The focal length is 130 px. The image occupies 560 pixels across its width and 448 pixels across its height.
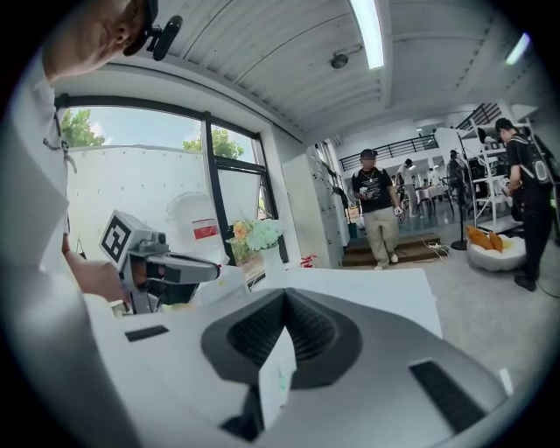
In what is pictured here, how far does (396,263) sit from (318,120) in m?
3.068

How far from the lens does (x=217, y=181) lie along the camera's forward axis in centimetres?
130.3

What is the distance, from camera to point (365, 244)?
2.382 metres

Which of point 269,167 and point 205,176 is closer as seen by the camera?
point 205,176

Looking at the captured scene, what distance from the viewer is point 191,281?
0.507ft

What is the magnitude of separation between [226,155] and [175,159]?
713 millimetres

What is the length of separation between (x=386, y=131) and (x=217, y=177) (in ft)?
29.728

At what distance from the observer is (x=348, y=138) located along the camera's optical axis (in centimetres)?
681.1

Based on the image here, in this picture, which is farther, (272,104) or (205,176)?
(272,104)

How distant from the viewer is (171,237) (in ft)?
3.110

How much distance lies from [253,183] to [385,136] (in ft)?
27.701

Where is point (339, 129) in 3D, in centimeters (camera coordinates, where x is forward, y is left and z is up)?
(235.4, -119.6, 197.6)

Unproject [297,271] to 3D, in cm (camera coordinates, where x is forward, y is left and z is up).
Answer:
(77.5, -8.6, -30.1)

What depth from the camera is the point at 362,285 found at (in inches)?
18.42

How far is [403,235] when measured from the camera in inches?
82.74

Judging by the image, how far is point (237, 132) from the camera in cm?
172.9

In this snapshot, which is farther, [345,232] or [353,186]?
[345,232]

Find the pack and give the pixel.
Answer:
[278,378]
